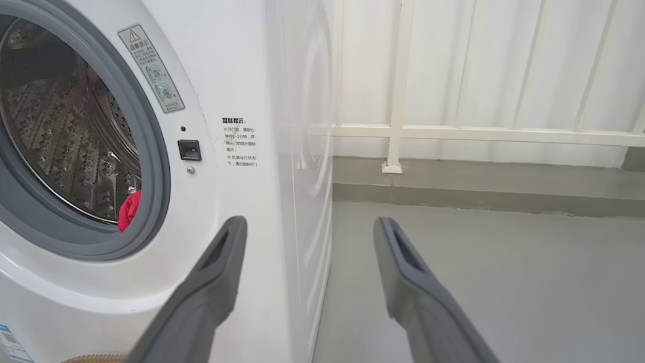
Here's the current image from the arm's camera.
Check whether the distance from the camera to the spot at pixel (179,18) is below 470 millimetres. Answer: yes
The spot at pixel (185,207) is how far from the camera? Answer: 340 millimetres
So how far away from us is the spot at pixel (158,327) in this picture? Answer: 60 millimetres
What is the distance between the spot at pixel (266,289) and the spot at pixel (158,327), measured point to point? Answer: 311 millimetres
